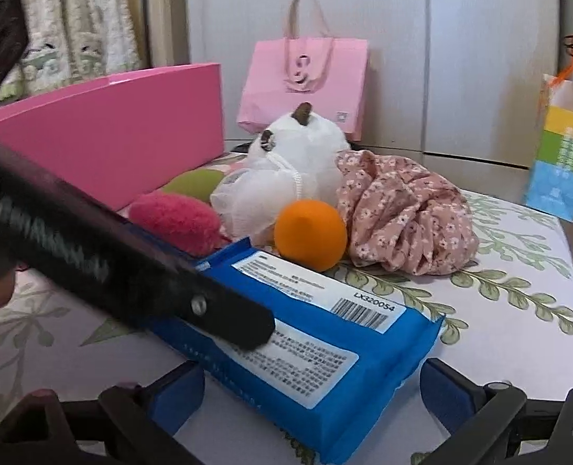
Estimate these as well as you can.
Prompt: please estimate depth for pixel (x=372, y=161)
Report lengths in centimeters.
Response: ~23.2 centimeters

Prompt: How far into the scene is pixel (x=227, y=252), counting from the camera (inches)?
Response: ~8.2 inches

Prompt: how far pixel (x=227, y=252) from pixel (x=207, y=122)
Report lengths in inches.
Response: ~9.9 inches

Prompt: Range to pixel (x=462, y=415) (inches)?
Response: ~3.4 inches

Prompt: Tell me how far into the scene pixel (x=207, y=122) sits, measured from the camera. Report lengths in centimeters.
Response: ~41.4 centimeters

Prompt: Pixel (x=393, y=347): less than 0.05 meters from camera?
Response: Nope

